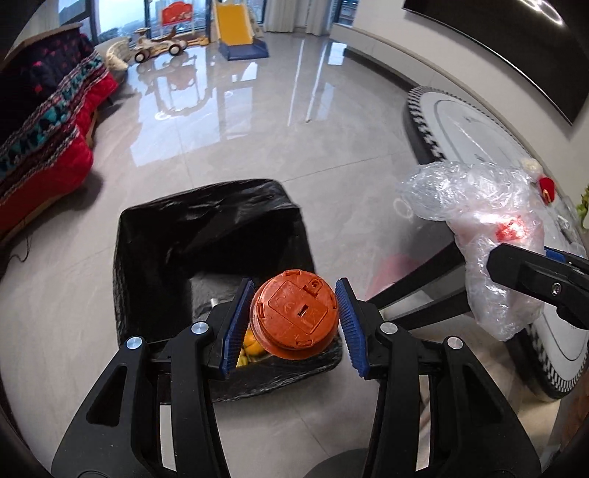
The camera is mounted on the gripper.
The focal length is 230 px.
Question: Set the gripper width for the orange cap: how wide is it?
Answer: Around 0.037 m across.

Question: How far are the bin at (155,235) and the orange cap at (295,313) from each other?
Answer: 0.413 m or so.

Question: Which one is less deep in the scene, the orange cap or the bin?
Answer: Closer: the orange cap

